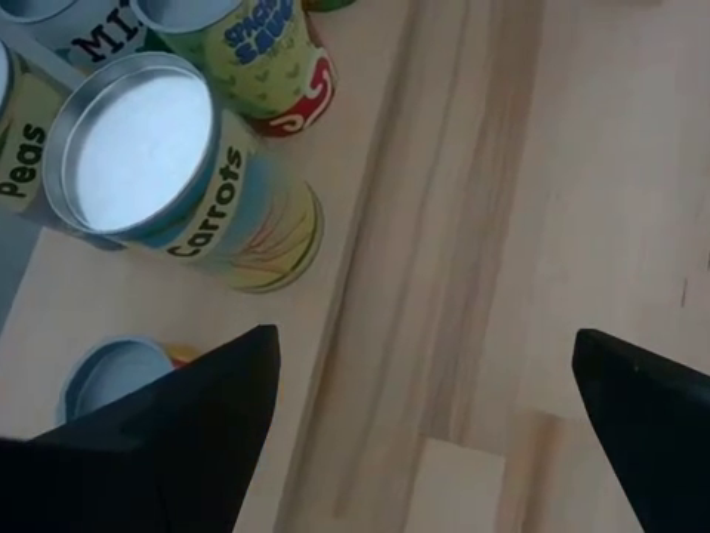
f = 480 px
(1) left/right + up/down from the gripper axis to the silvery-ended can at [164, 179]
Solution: Left 8.4 centimetres / up 3.1 centimetres.
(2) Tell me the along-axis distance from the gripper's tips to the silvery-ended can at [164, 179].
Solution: 5.7 centimetres.
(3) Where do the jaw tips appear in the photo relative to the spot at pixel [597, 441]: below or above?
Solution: Above.
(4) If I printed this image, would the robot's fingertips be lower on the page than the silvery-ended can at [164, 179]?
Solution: Yes.
